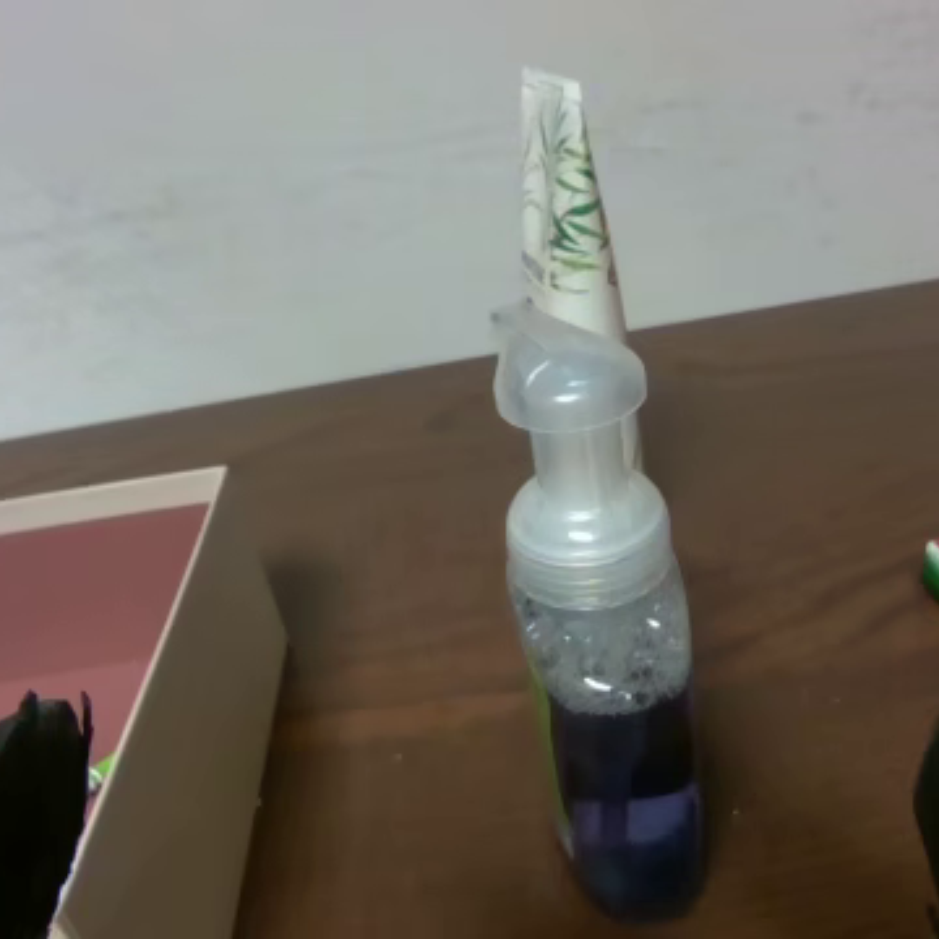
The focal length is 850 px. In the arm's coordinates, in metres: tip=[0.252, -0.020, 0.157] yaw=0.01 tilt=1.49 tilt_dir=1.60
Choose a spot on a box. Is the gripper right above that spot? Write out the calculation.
Box: pixel (74, 590)
Where the gripper would land: below the picture
Gap right in the picture ≈ -0.201 m
Gap up in the picture ≈ 0.214 m
Picture right, in the arm's axes = (cos(yaw), sin(yaw)) = (cos(0.01), sin(0.01)) = (1.000, 0.010)
Picture up, in the arm's axes = (-sin(yaw), cos(yaw)) = (-0.010, 1.000)
Move = gap right × picture right + gap up × picture up = -0.201 × (1.000, 0.010) + 0.214 × (-0.010, 1.000) = (-0.203, 0.212) m
Target = tip + move = (0.252, -0.020) + (-0.203, 0.212) = (0.049, 0.192) m
Distance to move = √((-0.203)² + 0.212²) = 0.294 m
Lined up (within 0.02 m)? 0.294 ≥ 0.02, so no
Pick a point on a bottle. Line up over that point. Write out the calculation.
Bottle: pixel (596, 585)
Where the gripper would land: below the picture
Gap right in the picture ≈ 0.014 m
Gap up in the picture ≈ 0.090 m
Picture right, in the arm's axes = (cos(yaw), sin(yaw)) = (cos(0.01), sin(0.01)) = (1.000, 0.010)
Picture up, in the arm's axes = (-sin(yaw), cos(yaw)) = (-0.010, 1.000)
Move = gap right × picture right + gap up × picture up = 0.014 × (1.000, 0.010) + 0.090 × (-0.010, 1.000) = (0.013, 0.090) m
Target = tip + move = (0.252, -0.020) + (0.013, 0.090) = (0.265, 0.070) m
Distance to move = √(0.013² + 0.090²) = 0.091 m
Already lined up (within 0.02 m)? 0.091 ≥ 0.02, so no
